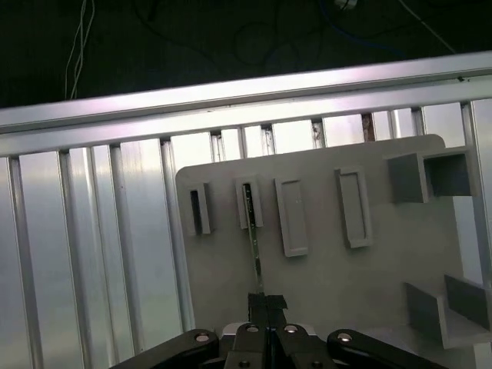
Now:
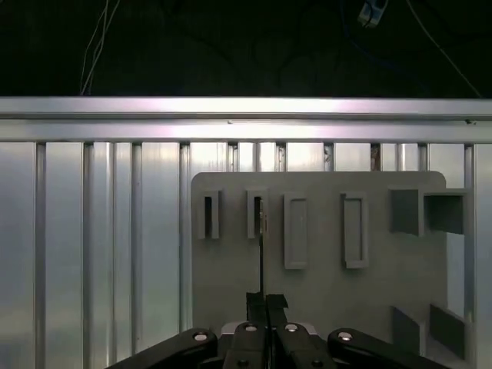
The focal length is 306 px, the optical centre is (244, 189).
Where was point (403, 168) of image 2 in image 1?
[398, 135]
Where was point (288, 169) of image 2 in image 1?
[277, 152]
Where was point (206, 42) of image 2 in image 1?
[186, 45]
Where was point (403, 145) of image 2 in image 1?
[396, 112]
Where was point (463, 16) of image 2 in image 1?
out of view
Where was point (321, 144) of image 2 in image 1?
[309, 121]
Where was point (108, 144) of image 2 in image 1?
[84, 150]
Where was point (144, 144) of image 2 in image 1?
[122, 144]
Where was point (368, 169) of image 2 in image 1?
[362, 141]
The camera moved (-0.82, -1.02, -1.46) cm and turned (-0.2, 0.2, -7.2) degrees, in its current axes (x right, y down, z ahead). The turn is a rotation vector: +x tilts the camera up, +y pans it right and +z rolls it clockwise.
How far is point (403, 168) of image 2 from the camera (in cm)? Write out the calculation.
Same point in image 1: (398, 135)
Lens distortion: small
Corrected for the turn = (398, 135) rotated by (0.2, -0.2, 7.2) degrees = (402, 154)
Shift in y = 154 - 168 = -14 px
Pixels from centre = 154 - 189 = -35 px
Depth = (focal length * move down - pixels from centre * move ahead) / shift = (306 * (-1.02) - (-35) * (-1.46)) / (-14) = (-312.12 - 51.1) / (-14) = -363.22 / (-14) = 25.9 cm
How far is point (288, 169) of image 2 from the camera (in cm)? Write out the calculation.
Same point in image 1: (277, 152)
Lens distortion: small
Corrected for the turn = (277, 152) rotated by (0.2, -0.2, 7.2) degrees = (280, 155)
Shift in y = 155 - 169 = -14 px
Pixels from centre = 155 - 189 = -34 px
Depth = (focal length * move down - pixels from centre * move ahead) / shift = (306 * (-1.02) - (-34) * (-1.46)) / (-14) = (-312.12 - 49.64) / (-14) = -361.76 / (-14) = 25.8 cm
